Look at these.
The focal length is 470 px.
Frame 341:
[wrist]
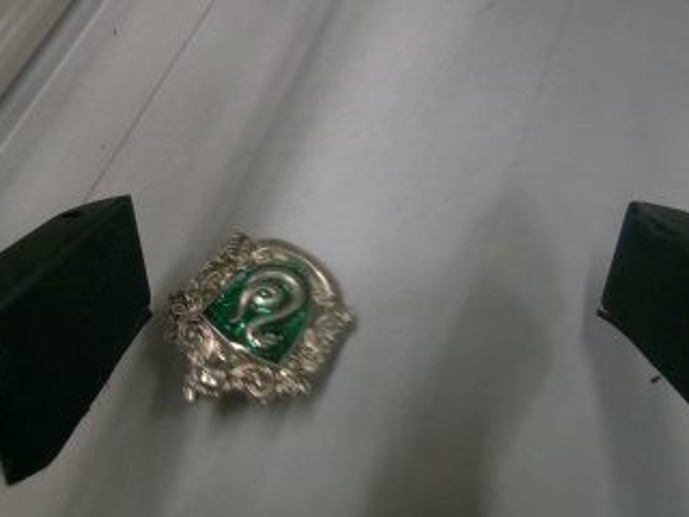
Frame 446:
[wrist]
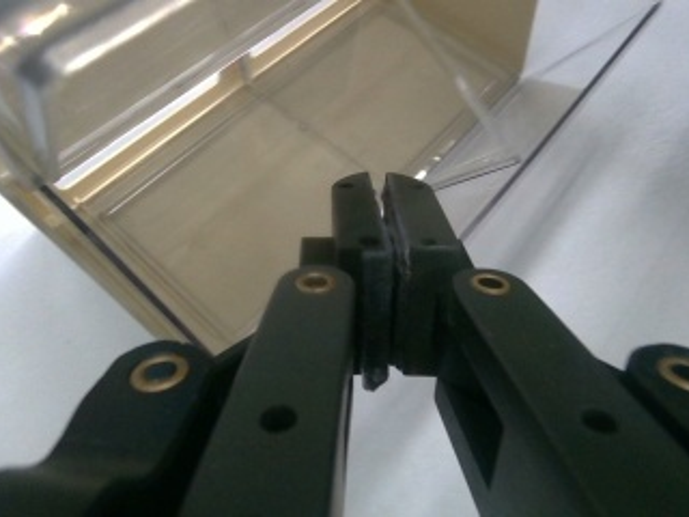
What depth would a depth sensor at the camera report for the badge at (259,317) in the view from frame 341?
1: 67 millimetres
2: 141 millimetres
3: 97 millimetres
3
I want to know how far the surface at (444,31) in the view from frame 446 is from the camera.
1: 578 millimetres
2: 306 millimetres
2
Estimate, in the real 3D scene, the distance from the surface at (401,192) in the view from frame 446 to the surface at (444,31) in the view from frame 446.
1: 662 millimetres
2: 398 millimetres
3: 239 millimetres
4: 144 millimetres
3
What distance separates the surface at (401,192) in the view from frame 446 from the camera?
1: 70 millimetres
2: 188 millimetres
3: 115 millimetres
3
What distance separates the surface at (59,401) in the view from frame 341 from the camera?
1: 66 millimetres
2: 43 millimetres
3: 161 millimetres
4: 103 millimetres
1
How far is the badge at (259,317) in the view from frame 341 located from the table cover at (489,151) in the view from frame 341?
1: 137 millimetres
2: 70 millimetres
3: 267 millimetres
2
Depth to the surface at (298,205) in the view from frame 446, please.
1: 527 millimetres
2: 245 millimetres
2
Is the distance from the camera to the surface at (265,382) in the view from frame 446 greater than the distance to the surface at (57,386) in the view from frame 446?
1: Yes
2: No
2
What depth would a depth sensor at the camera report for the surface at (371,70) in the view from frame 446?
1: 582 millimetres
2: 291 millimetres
2
